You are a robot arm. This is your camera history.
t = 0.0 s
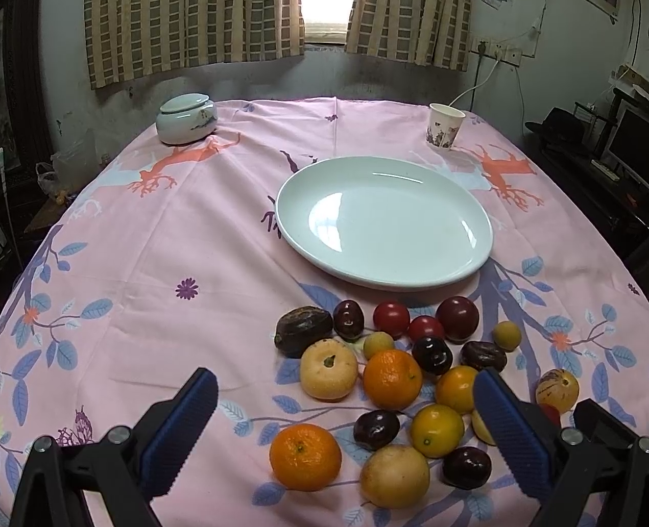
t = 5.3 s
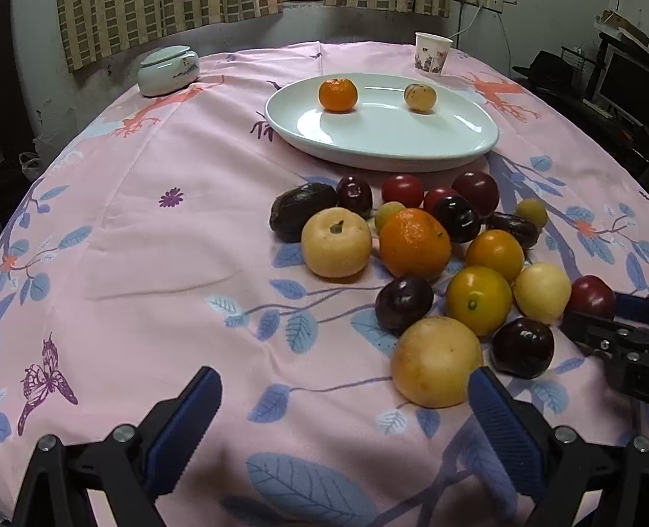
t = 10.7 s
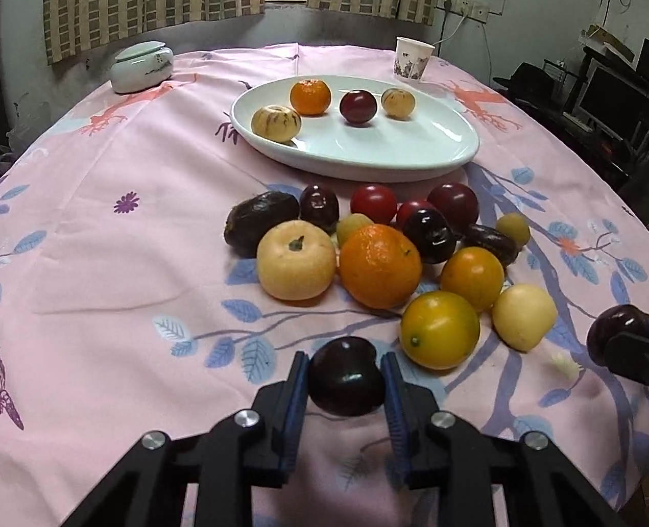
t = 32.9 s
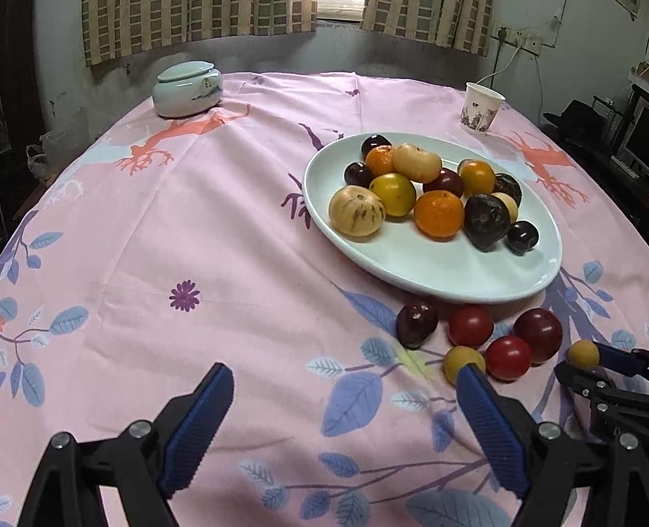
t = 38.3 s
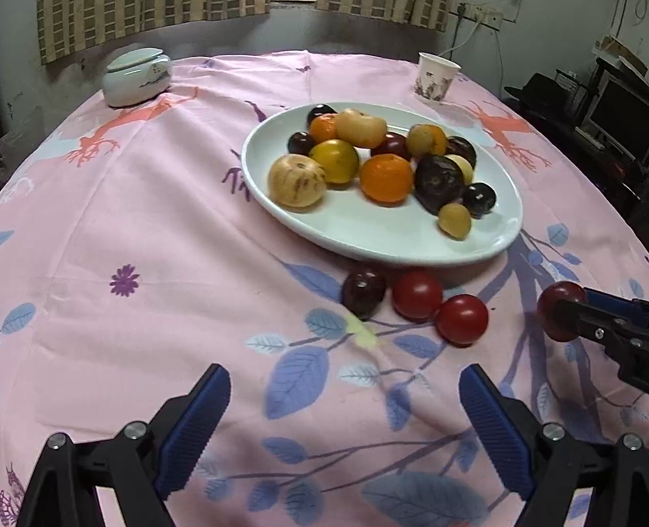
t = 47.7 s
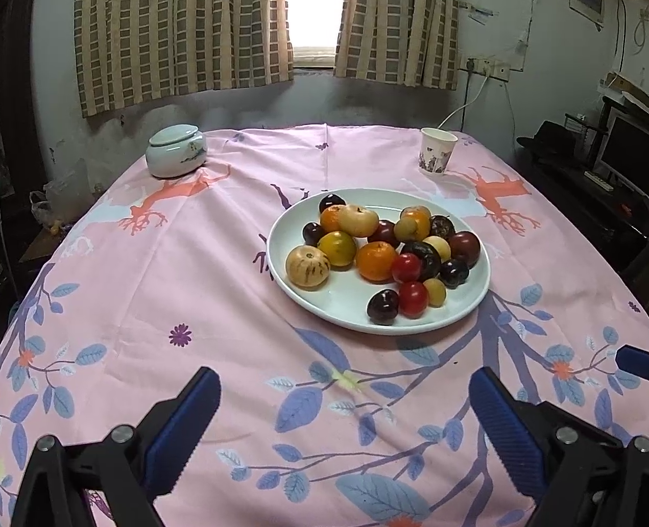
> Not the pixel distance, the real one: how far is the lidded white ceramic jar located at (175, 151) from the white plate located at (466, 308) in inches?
22.5 inches
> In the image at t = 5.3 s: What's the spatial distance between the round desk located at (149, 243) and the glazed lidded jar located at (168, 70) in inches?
18.4 inches
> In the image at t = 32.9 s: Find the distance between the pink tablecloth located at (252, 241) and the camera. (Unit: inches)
10.1 inches
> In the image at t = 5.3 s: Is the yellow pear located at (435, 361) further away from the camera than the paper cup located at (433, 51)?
No
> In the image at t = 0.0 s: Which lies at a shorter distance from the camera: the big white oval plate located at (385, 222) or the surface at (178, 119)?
The big white oval plate located at (385, 222)
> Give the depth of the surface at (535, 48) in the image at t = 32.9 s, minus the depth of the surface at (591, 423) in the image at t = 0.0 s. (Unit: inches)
30.2 inches
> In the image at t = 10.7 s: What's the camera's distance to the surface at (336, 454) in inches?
4.3 inches
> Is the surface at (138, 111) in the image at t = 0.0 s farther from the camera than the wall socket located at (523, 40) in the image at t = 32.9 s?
Yes
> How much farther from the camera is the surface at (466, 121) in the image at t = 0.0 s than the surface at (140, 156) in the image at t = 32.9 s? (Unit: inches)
12.7 inches
